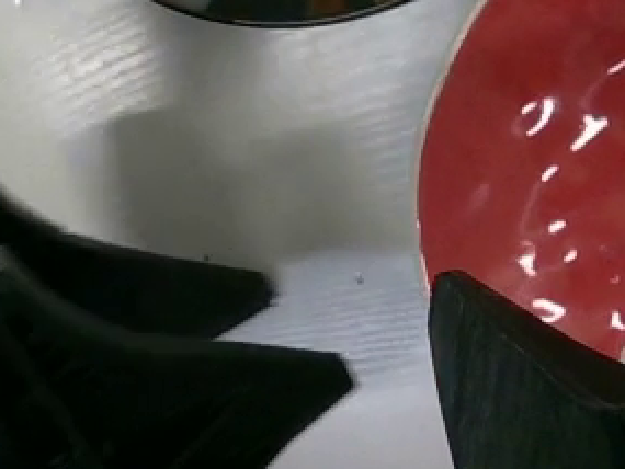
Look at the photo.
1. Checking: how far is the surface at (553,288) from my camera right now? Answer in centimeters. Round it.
Close to 28 centimeters.
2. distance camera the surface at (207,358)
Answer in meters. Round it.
The camera is 0.24 meters from the surface at (207,358).
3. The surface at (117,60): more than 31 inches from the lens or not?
Nope
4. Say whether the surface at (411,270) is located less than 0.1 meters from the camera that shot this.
Nope
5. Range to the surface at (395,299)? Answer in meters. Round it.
0.32 meters, roughly.
